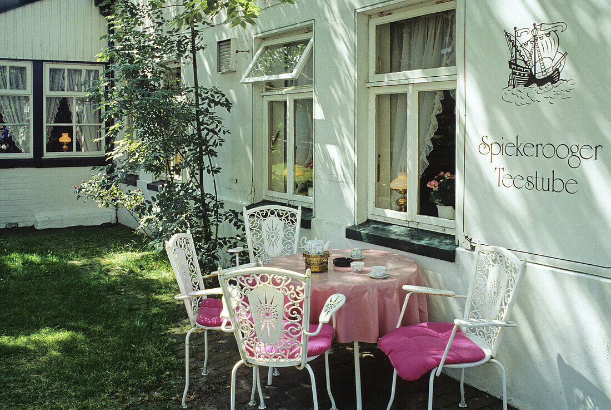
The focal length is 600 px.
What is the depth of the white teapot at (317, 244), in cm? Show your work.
Edge pixels: (300, 241), (330, 243)
True size ≈ 21.3 cm
Size in pixels = sqrt((330 - 300)^2 + (243 - 241)^2) = 30 px
Distance from the camera = focal length * true size / size in pixels = 600 * 21.3 / 30 = 426.0 cm
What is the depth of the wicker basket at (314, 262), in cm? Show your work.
Edge pixels: (302, 255), (329, 255)
True size ≈ 19.0 cm
Size in pixels = 329 - 302 = 27 px
Distance from the camera = focal length * true size / size in pixels = 600 * 19.0 / 27 = 422.2 cm
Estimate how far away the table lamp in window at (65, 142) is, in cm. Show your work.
Edge pixels: (61, 134), (68, 149)
True size ≈ 31.4 cm
Size in pixels = sqrt((68 - 61)^2 + (149 - 134)^2) = 17 px
Distance from the camera = focal length * true size / size in pixels = 600 * 31.4 / 17 = 1108.2 cm
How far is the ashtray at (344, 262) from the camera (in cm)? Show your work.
Edge pixels: (332, 260), (352, 261)
True size ≈ 14.7 cm
Size in pixels = sqrt((352 - 332)^2 + (261 - 260)^2) = 20 px
Distance from the camera = focal length * true size / size in pixels = 600 * 14.7 / 20 = 441.0 cm
